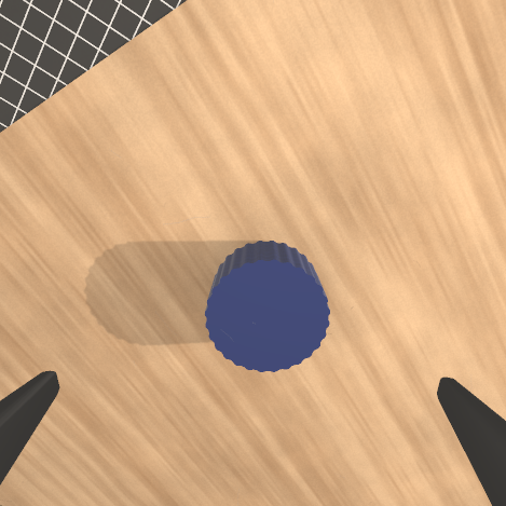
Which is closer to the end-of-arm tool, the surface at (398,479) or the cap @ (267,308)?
The cap @ (267,308)
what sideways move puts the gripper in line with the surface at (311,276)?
Right by 2.2 cm
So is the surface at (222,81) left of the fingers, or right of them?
Left
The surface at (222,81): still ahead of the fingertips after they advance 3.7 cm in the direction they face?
Yes
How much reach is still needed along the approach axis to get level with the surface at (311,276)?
5.1 cm
